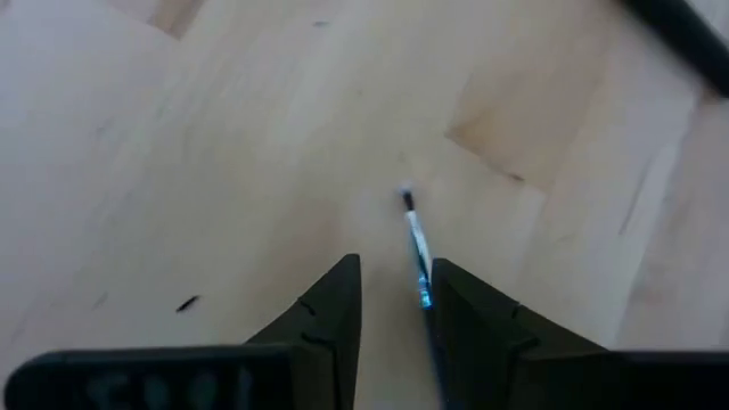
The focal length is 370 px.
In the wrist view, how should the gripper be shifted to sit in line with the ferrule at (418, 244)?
Right by 6 mm / up by 3 mm.

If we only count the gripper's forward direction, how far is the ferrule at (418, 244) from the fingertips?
13 mm.

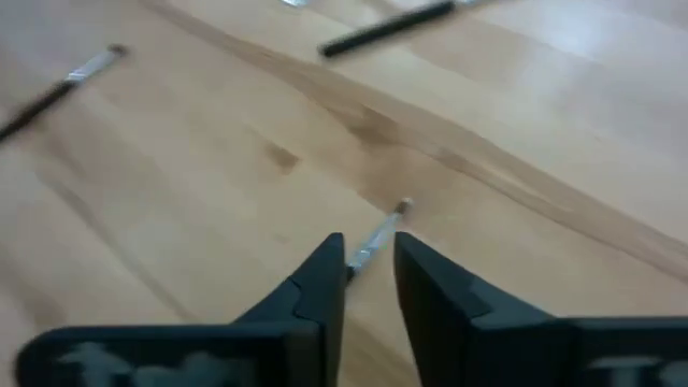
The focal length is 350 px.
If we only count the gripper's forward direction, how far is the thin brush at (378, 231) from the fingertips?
42 mm.

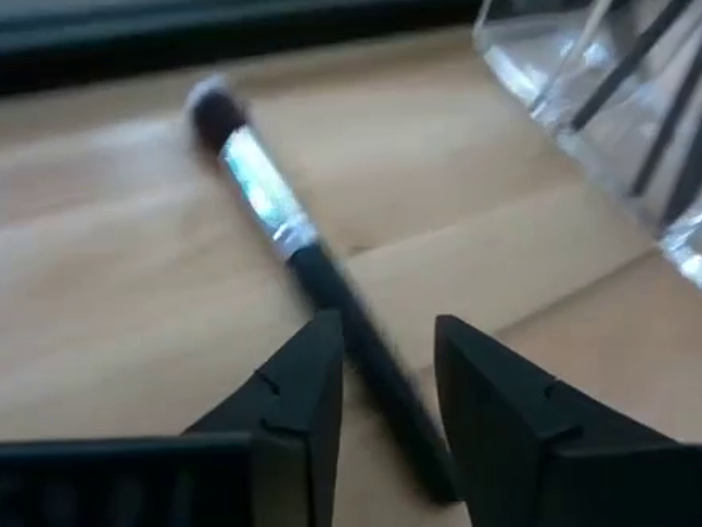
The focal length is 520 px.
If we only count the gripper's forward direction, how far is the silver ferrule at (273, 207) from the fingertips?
49 mm.

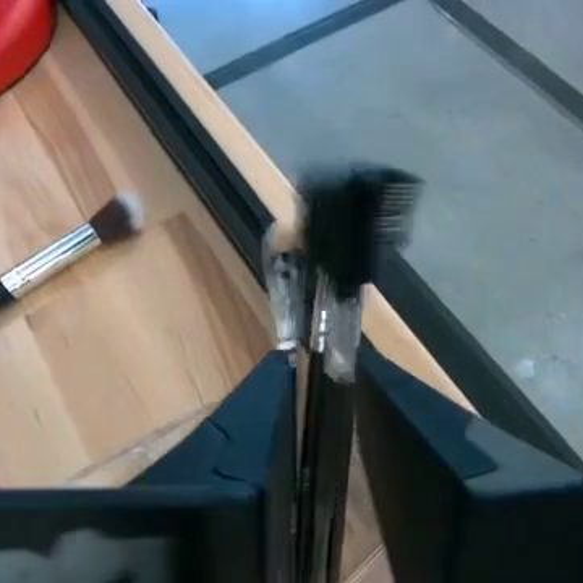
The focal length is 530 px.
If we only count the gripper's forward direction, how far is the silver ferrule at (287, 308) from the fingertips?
5 mm.

